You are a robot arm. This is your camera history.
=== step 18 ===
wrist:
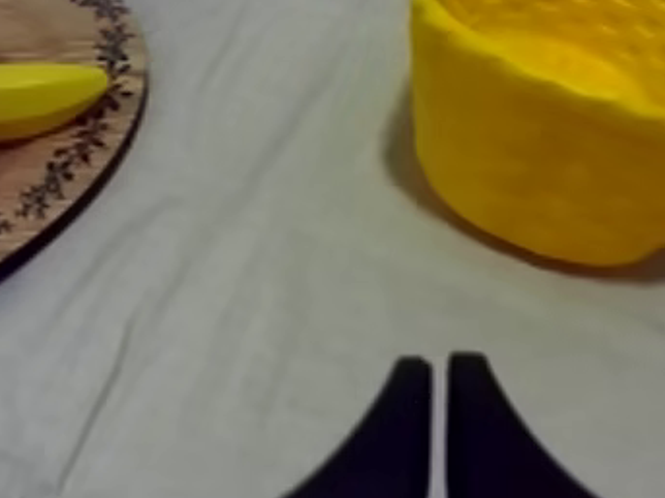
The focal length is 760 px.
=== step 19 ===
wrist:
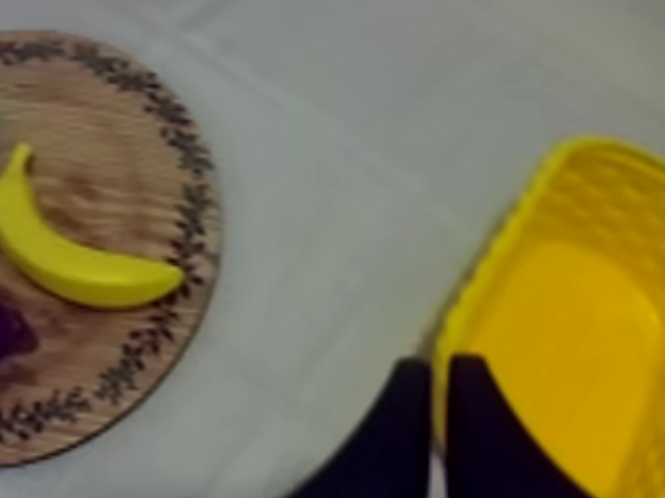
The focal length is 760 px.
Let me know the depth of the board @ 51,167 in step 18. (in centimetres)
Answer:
It's about 34 cm away.
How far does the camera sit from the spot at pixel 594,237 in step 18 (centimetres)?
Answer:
Approximately 32 cm.
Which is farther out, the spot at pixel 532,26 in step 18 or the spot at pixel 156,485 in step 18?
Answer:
Looks like the spot at pixel 532,26 in step 18.
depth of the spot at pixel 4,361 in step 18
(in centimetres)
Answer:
Estimated at 28 cm.
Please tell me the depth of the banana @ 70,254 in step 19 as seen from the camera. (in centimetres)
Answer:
41 cm from the camera.
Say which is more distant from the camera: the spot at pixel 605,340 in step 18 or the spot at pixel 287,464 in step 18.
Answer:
The spot at pixel 605,340 in step 18 is more distant.
